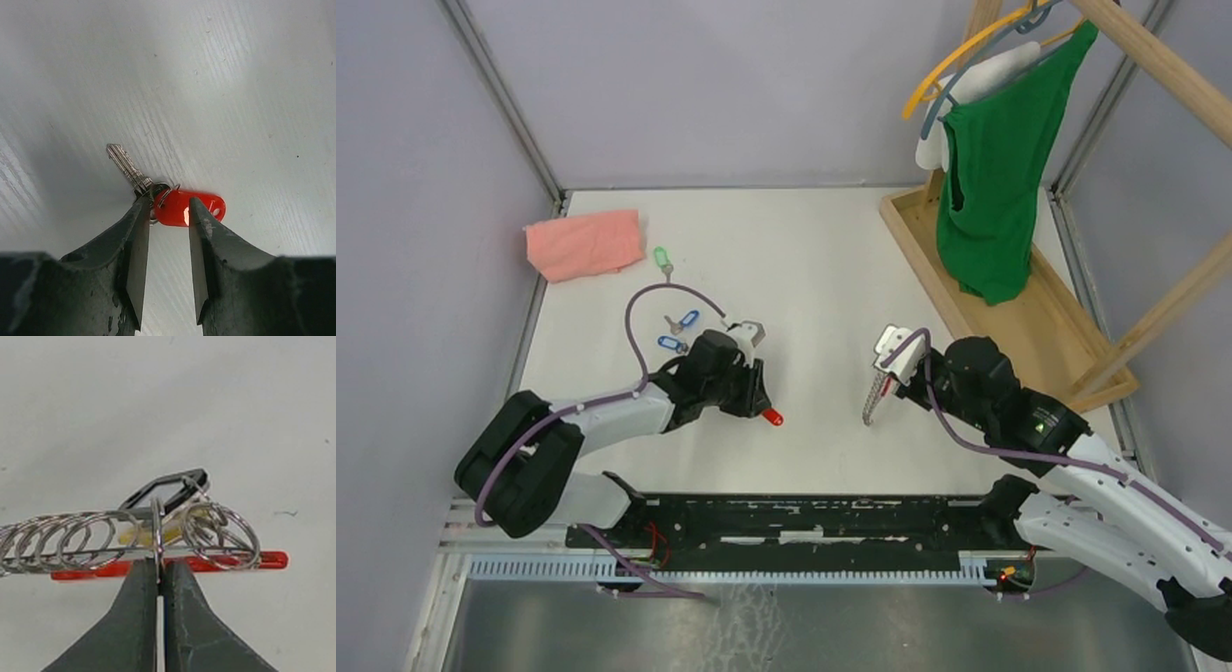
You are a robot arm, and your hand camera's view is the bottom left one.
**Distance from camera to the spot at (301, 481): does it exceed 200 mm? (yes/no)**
yes

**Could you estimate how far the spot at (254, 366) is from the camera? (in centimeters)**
approximately 38.5 cm

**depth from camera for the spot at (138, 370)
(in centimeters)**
approximately 35.4 cm

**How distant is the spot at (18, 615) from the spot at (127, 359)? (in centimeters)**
approximately 15.4 cm

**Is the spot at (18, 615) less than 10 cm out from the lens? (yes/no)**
no

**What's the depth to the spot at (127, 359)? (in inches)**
approximately 13.9 in

